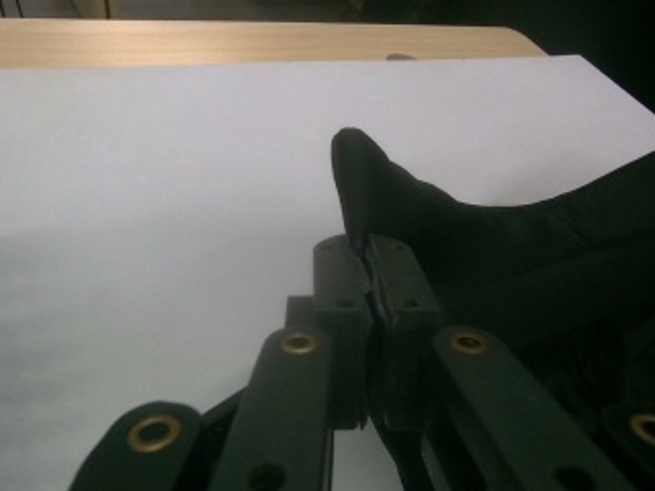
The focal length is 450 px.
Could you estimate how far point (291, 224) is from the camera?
0.253 m

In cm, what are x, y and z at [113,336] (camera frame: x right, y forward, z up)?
(-9.1, 18.7, -3.9)

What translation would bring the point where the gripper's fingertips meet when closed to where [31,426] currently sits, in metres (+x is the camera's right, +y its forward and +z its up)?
(-0.115, 0.045, -0.059)

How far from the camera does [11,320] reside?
17.9 cm

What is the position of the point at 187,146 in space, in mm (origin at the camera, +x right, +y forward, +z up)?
(-86, 268, 61)

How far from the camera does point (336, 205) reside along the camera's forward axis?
10.71 inches

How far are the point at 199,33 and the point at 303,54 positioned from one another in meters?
0.094

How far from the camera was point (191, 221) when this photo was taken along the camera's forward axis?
234mm

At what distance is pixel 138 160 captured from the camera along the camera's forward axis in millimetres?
250

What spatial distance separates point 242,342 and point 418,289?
5.16 inches

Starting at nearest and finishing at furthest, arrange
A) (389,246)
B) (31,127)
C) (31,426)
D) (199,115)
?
1. (389,246)
2. (31,426)
3. (31,127)
4. (199,115)

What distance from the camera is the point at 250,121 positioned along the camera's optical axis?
11.74 inches

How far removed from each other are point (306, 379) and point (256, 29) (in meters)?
0.423

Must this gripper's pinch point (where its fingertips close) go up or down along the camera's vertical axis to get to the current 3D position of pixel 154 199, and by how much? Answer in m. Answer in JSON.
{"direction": "up", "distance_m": 0.032}

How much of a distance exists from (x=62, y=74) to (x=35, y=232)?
0.128 m

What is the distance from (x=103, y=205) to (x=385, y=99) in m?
0.235

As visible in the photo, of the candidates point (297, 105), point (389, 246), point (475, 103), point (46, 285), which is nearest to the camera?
point (389, 246)

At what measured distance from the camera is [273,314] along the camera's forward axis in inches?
8.45

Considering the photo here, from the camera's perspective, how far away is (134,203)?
23.1 centimetres

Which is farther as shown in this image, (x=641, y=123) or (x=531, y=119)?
(x=641, y=123)

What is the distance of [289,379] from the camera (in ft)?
0.214

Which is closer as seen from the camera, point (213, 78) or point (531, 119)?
point (213, 78)

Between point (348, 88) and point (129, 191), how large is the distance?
19.7cm

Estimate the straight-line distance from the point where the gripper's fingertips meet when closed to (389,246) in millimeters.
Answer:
12

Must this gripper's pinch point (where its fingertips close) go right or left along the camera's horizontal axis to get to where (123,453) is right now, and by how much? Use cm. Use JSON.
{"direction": "left", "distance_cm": 3.2}

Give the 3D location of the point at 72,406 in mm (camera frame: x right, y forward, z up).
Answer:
(-98, 166, -62)
